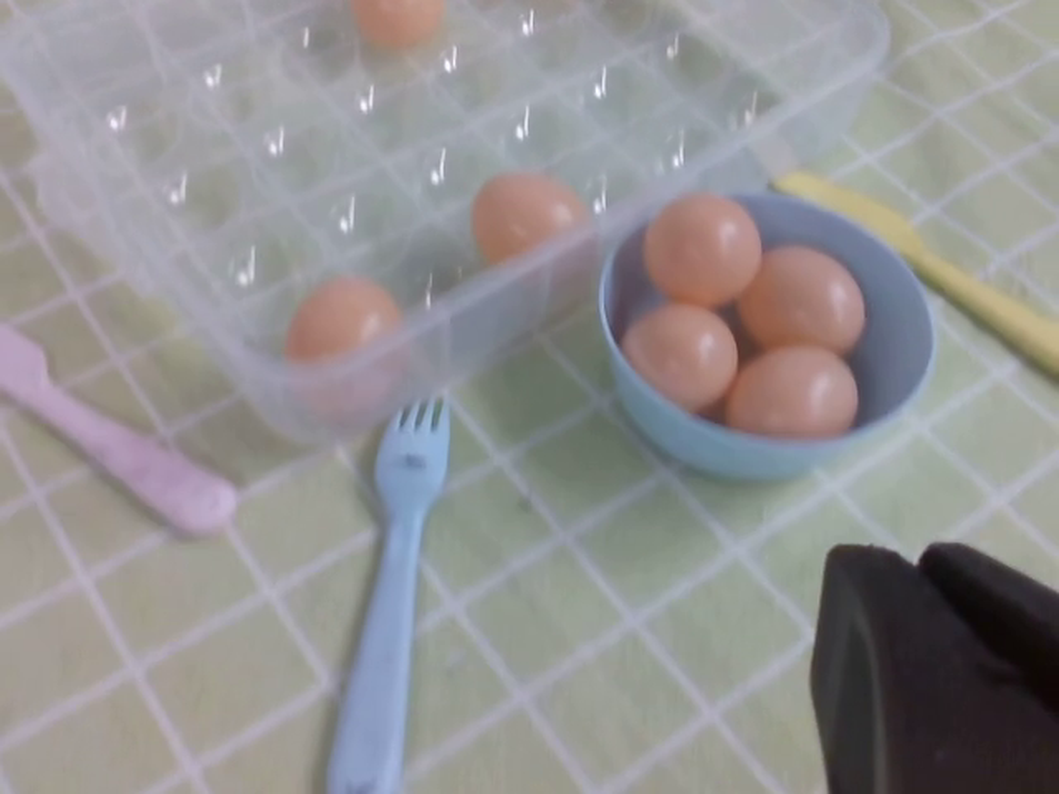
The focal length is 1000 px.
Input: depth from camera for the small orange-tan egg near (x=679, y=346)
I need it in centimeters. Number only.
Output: 34.7
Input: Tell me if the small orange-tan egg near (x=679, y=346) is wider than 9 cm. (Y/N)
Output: N
